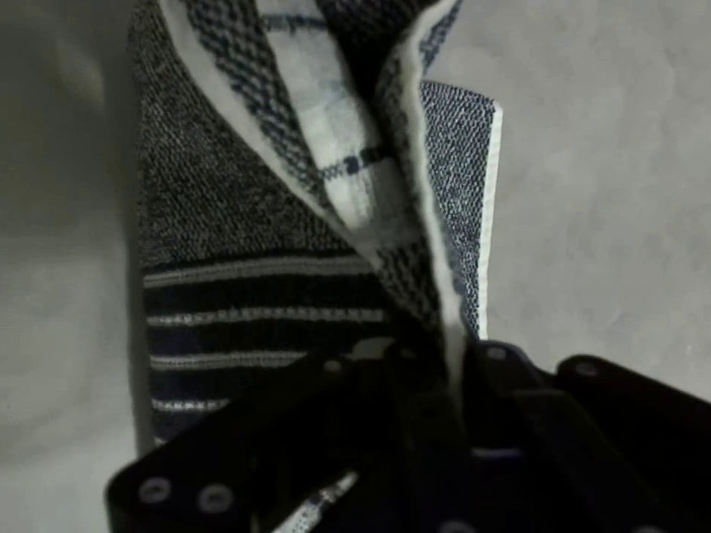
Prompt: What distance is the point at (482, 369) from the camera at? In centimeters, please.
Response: 12.5 cm.

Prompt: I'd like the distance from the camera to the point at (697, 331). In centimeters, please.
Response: 45.3 cm.

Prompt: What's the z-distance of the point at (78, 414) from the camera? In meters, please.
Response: 0.271 m.

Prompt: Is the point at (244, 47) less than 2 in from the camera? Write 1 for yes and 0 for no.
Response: 0

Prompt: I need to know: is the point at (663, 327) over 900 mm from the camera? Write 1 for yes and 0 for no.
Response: 0

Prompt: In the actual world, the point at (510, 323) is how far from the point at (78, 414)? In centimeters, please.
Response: 27.4 cm.

